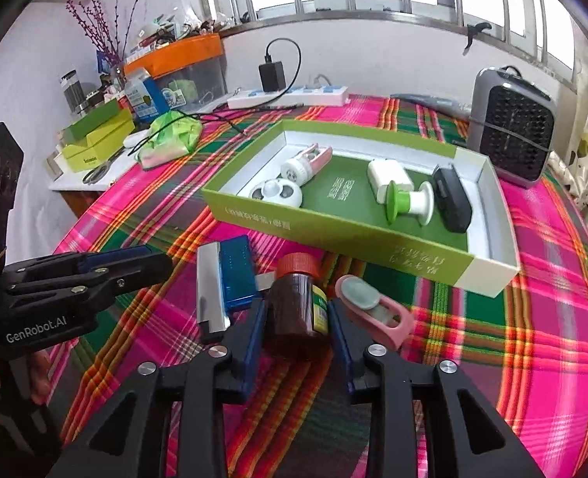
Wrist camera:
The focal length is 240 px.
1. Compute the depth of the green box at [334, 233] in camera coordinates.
Close to 15.1 centimetres.
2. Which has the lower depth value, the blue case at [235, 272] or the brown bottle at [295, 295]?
The brown bottle, I think.
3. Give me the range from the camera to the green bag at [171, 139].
Looks like 29.9 centimetres.
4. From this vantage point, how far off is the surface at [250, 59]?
Somewhere near 55.1 centimetres.
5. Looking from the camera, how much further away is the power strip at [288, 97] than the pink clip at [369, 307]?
29.2 centimetres, approximately.
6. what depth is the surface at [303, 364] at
I'd estimate 12.0 centimetres.
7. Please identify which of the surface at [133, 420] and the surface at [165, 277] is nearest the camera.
It's the surface at [133, 420].
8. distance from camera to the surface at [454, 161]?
20.0 centimetres, roughly.
